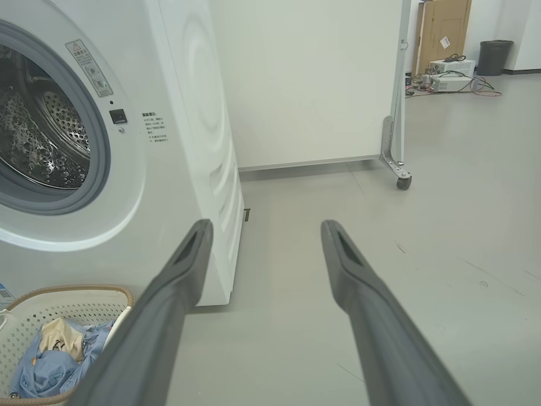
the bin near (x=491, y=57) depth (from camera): 94 inches
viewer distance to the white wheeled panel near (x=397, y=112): 41 inches
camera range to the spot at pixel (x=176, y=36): 17 inches
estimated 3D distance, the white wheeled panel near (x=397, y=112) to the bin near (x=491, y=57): 83 inches
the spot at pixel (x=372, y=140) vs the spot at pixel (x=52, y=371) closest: the spot at pixel (x=52, y=371)
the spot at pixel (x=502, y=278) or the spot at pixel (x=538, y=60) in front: the spot at pixel (x=502, y=278)
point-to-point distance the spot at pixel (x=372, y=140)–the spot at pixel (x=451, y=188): 12 inches
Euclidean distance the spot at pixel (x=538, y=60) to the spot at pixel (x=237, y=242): 120 inches
